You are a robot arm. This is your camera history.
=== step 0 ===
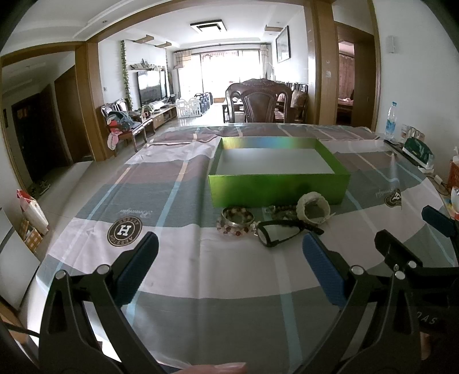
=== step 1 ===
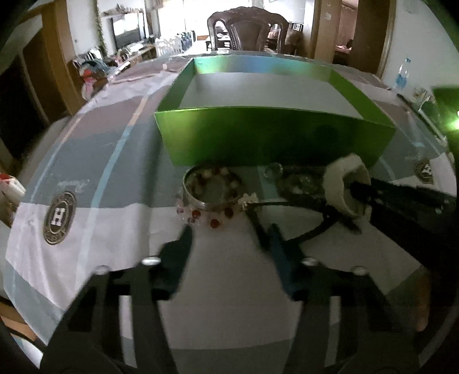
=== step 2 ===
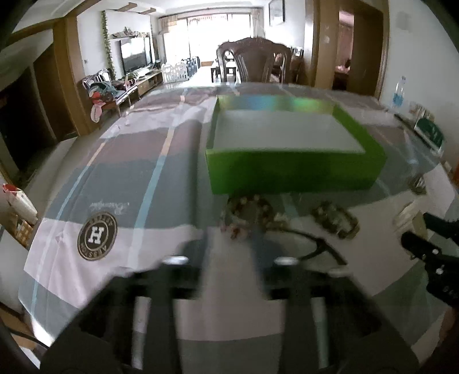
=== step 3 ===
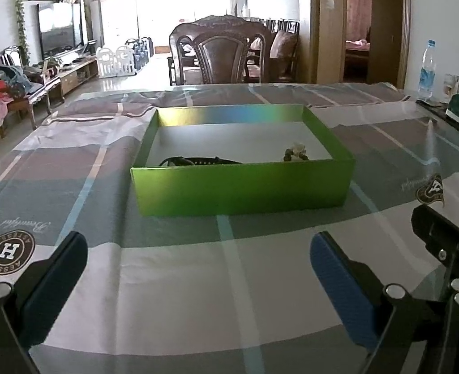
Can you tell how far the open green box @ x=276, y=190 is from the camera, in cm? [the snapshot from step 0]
31.2 cm
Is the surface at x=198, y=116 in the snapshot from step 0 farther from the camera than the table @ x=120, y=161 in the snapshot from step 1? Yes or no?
yes
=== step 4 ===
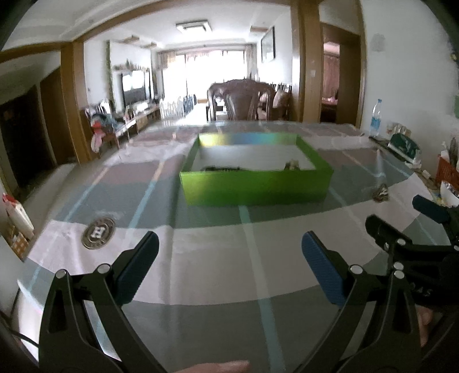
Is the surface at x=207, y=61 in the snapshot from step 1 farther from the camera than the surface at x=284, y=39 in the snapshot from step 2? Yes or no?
no
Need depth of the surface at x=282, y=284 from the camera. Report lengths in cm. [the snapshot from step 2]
7.1 cm
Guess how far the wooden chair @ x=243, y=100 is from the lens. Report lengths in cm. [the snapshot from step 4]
109.3 cm
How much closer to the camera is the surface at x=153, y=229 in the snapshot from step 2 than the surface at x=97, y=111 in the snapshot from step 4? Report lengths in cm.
223.4 cm
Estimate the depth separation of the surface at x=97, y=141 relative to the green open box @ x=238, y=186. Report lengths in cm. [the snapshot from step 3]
19.5 cm
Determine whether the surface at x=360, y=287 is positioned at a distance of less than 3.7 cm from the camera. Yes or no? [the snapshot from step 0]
no
